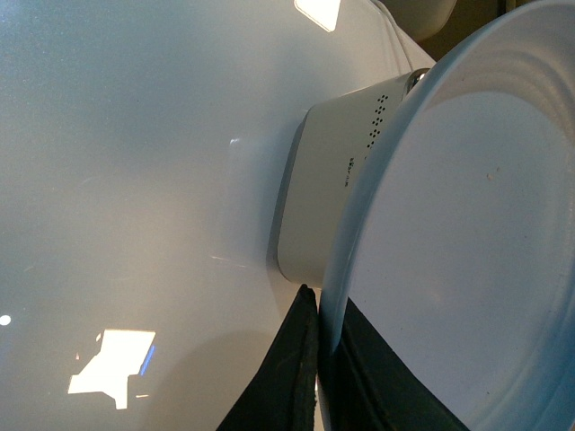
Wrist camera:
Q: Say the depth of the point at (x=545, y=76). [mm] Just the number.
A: 140
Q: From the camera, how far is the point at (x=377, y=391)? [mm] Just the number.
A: 64
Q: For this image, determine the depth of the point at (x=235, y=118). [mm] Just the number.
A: 431
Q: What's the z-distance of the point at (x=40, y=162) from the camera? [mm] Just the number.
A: 313
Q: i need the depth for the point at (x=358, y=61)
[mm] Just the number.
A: 563
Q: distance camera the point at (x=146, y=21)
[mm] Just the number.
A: 369
